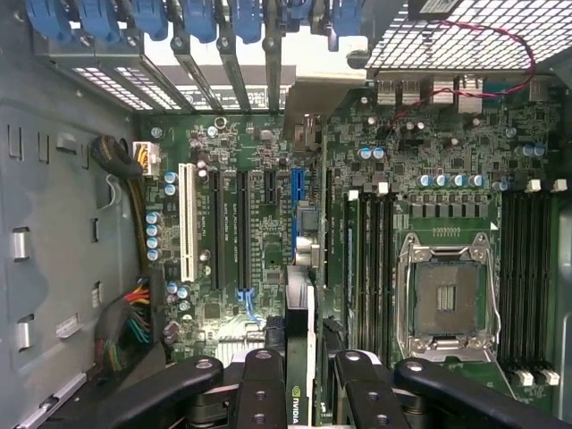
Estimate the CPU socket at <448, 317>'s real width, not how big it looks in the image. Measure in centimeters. 7.9 centimeters
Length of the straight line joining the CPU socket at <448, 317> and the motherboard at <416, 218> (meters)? 0.082 meters
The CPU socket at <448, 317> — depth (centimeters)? 27.4 centimeters
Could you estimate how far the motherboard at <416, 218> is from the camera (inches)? 10.6 inches
